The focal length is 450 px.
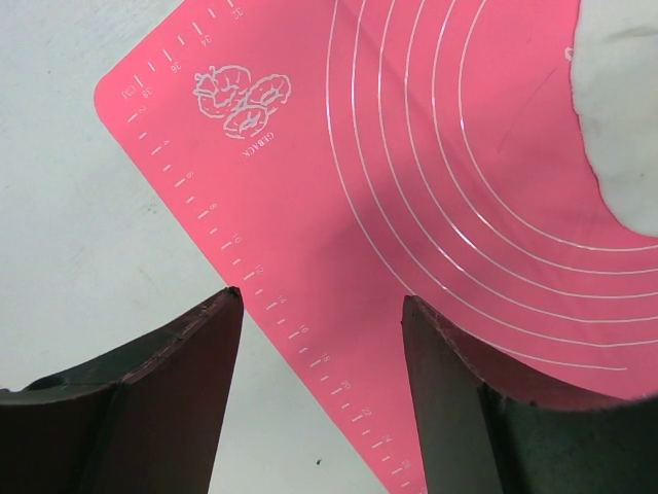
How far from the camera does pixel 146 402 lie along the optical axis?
79mm

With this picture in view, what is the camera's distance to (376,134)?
20.7 cm

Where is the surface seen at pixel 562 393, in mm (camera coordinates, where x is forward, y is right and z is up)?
(70, 38, -23)

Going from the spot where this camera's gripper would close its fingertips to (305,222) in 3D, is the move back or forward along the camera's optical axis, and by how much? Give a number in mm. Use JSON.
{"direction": "forward", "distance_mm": 72}

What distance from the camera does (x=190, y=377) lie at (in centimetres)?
10.1

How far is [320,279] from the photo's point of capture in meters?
0.23

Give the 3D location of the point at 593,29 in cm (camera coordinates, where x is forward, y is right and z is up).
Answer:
(18.4, 11.1, 9.1)

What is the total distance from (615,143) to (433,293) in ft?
0.34

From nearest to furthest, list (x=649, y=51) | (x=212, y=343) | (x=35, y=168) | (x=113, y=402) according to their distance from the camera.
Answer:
1. (x=113, y=402)
2. (x=212, y=343)
3. (x=649, y=51)
4. (x=35, y=168)

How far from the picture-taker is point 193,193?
0.23 m

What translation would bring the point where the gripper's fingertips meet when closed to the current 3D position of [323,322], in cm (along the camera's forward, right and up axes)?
(8.2, 0.0, -2.1)

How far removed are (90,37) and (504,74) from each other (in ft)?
0.64

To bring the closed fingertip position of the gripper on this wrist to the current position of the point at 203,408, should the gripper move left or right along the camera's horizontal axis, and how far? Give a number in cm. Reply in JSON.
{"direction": "left", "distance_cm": 2.8}

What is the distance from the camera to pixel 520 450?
0.174ft

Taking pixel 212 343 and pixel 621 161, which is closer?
pixel 212 343

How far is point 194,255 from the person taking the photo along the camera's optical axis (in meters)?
0.23

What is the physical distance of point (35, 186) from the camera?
9.32 inches

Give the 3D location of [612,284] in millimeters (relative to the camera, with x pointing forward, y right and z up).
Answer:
(207, 134, -18)

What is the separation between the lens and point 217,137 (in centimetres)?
21.7

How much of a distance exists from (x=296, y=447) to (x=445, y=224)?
0.492ft

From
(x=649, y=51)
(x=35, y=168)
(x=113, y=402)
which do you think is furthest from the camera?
(x=35, y=168)

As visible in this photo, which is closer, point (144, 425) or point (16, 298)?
point (144, 425)

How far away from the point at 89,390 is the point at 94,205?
19.1 cm

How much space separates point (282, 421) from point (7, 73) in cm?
23.1

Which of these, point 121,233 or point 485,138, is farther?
point 121,233

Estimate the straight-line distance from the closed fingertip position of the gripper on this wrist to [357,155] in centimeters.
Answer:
8.8

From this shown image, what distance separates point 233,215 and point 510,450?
0.19 metres
